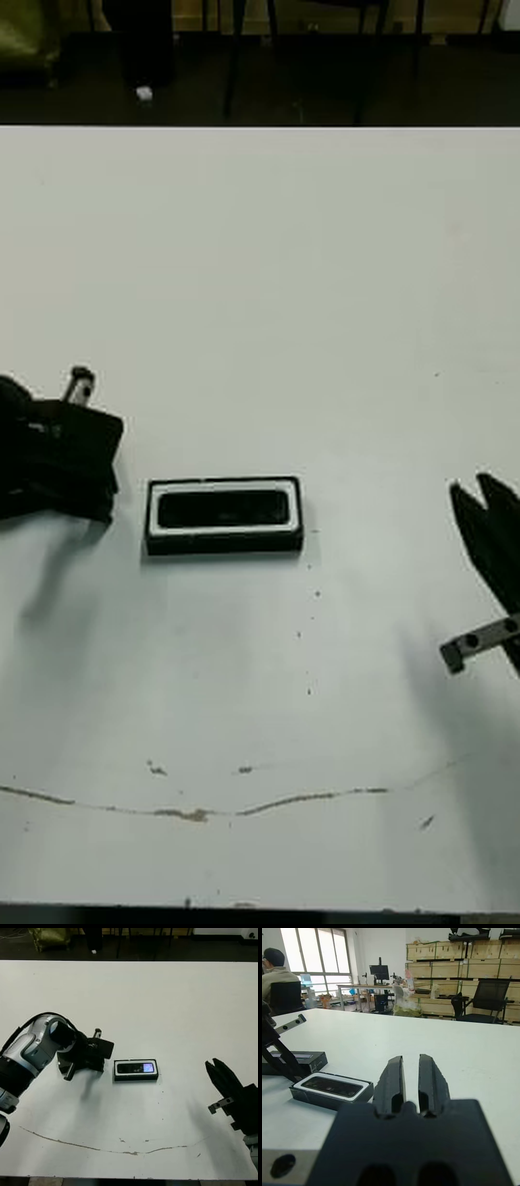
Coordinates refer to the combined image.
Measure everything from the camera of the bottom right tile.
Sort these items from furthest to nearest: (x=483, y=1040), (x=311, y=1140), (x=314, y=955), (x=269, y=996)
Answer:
(x=314, y=955) → (x=269, y=996) → (x=483, y=1040) → (x=311, y=1140)

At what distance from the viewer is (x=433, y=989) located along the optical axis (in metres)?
2.647

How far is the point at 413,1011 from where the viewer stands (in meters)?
2.495

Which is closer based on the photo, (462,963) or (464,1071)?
(464,1071)

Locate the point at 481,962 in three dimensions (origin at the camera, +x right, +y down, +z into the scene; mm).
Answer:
(1276, -1339, 2168)

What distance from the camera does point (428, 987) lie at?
270.4 cm

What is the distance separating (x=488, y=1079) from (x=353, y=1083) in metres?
0.224

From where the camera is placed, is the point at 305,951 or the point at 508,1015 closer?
the point at 508,1015

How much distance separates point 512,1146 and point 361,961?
16.595 feet

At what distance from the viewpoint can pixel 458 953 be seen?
7.725 ft

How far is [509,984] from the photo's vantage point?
6.756ft

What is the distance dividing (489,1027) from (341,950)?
5285 mm

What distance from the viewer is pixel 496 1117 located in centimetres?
18.3

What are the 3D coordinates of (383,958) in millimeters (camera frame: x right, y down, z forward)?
(-172, -2335, 3993)

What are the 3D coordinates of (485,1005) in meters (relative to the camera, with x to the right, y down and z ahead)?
(1.294, -0.708, 2.070)

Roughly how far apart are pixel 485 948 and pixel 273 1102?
2.976m

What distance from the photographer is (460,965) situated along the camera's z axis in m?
2.340

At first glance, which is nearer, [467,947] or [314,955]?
[467,947]

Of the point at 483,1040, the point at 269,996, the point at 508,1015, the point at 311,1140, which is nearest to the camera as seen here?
the point at 311,1140

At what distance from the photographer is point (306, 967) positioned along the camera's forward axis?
396.1cm

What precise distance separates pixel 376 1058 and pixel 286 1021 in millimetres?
526

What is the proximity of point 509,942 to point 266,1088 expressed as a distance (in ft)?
9.956

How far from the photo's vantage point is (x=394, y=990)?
2.684 metres
